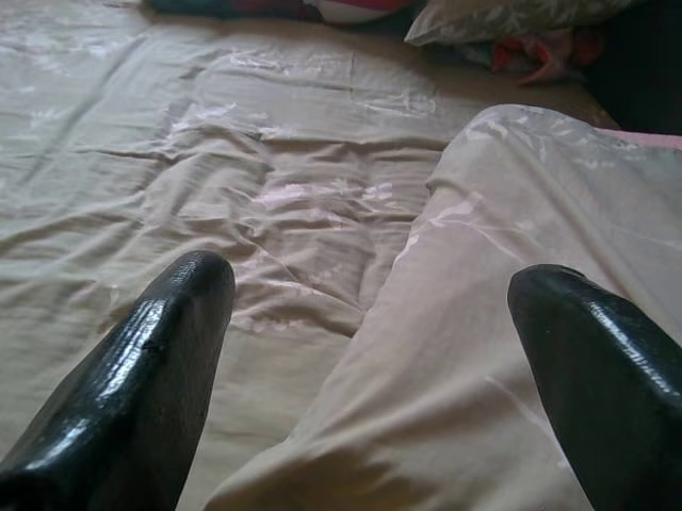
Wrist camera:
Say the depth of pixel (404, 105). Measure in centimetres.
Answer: 76.7 centimetres
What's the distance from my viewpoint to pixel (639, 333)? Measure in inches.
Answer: 2.6 inches
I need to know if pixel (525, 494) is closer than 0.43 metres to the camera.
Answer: yes
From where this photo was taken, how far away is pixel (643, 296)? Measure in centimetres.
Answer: 33.9 centimetres
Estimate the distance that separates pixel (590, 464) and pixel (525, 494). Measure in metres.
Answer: 0.198 metres
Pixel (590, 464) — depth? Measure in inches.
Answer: 2.9 inches
